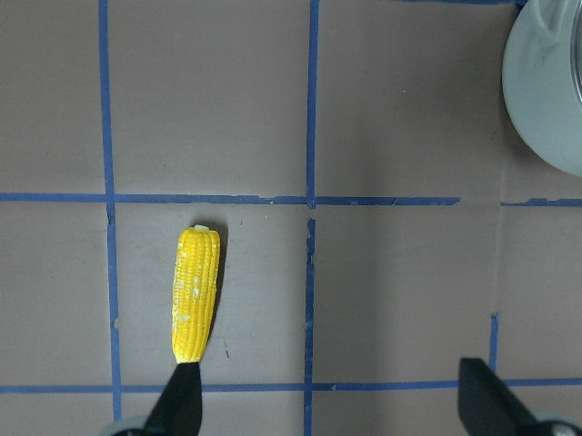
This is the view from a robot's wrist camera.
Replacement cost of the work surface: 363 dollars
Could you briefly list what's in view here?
Corn, pale rounded object, lined surface, gripper tips

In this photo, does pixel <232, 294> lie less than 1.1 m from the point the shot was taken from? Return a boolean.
True

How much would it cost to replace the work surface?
Replacing the work surface would cost 363 dollars.

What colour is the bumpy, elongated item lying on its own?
Yellow

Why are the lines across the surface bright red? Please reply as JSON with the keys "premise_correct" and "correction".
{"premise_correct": false, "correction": "The lines are blue, not red."}

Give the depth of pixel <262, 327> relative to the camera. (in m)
~0.528 m.

